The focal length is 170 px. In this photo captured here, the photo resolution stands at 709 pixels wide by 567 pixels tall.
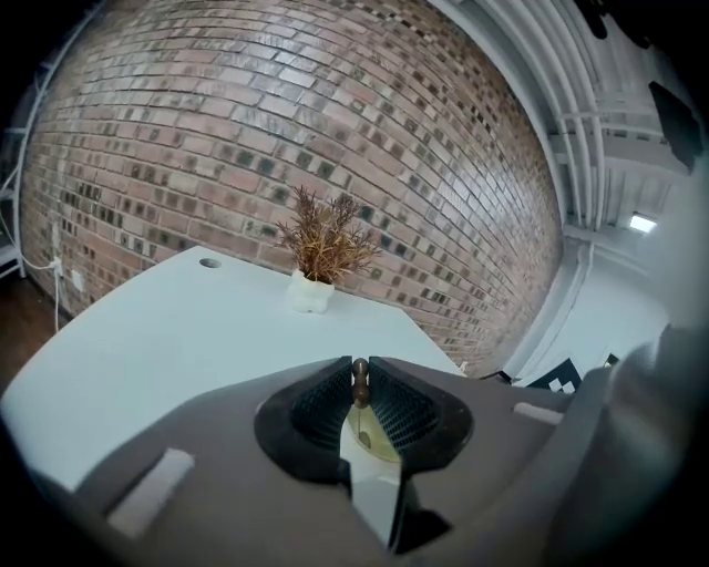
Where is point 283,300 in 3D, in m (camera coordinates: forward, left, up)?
(0.373, 0.172, -0.054)

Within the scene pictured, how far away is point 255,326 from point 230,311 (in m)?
0.06

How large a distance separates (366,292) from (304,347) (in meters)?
0.40

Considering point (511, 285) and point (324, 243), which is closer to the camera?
point (324, 243)

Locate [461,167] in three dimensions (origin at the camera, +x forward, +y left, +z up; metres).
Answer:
(0.565, -0.446, 0.468)

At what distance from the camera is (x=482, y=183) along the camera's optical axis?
626 mm

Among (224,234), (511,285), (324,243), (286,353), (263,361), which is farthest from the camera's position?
(511,285)

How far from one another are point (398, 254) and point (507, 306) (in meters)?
1.36

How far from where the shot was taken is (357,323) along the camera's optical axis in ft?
1.42

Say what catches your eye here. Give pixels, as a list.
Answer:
- cup (377,443)
- spoon (360,383)

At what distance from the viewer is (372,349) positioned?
13.96 inches

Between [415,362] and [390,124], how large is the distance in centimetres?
71.7

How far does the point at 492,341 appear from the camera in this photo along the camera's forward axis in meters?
1.35

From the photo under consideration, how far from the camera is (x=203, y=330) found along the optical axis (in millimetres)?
190

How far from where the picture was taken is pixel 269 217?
44.1 centimetres

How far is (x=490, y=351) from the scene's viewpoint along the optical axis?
4.715 feet

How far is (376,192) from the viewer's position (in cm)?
50.9

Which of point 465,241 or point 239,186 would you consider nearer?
point 239,186
